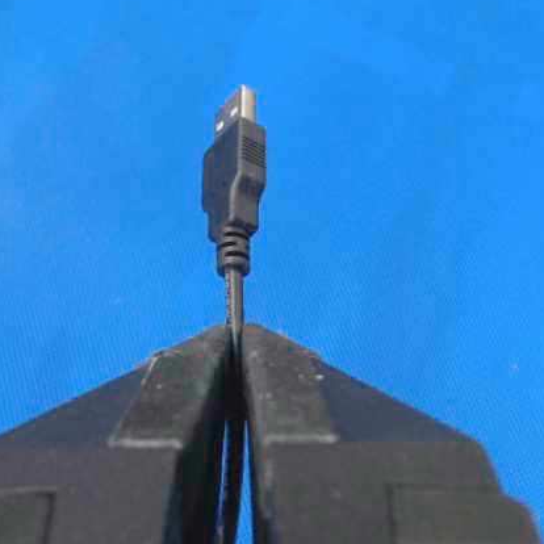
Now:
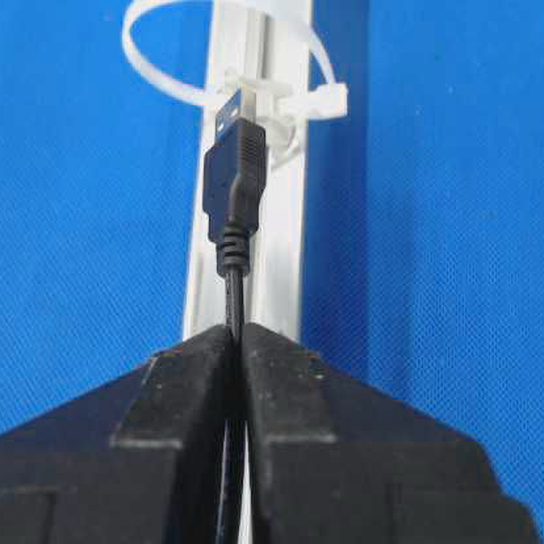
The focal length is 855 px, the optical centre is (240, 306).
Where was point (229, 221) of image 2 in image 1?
moved
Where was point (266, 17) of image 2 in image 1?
out of view
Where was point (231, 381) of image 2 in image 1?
on the gripper
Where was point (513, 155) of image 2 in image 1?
out of view
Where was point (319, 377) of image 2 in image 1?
on the gripper
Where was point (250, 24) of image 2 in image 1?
out of view
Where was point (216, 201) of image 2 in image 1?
moved
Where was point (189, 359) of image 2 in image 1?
on the gripper
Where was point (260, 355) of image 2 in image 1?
on the gripper
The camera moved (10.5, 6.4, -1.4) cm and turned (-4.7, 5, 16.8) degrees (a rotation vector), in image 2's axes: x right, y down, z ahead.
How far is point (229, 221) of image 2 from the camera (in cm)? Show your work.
Same point in image 1: it moved, so can't triangulate
Depth by eye ≈ 15.0 cm
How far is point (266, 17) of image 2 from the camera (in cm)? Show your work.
Same point in image 1: out of view, so can't triangulate
Depth by eye ≈ 25.9 cm
